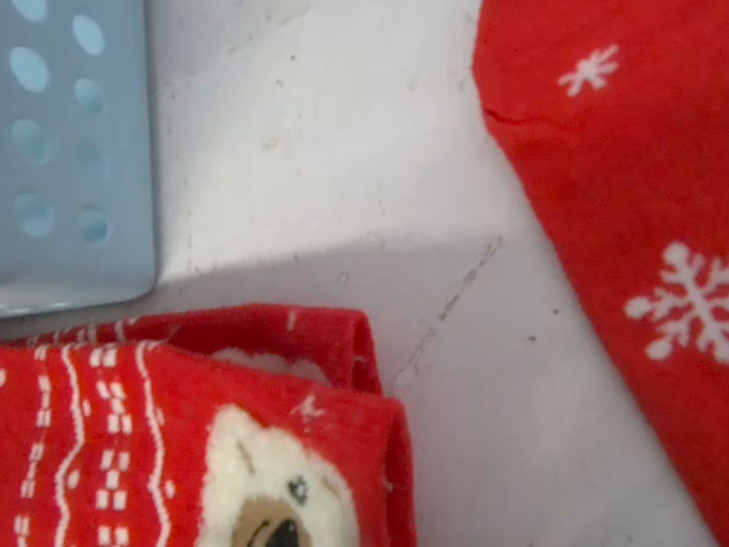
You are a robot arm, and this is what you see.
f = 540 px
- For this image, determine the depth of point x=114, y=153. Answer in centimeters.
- ~14.2 centimeters
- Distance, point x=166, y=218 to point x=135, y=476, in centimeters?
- ~6.6 centimeters
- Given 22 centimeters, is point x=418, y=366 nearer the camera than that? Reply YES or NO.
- YES
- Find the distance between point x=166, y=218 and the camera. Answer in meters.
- ~0.157 meters
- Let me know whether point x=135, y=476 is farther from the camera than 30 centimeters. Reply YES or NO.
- NO
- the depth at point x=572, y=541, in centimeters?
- ~10.4 centimeters
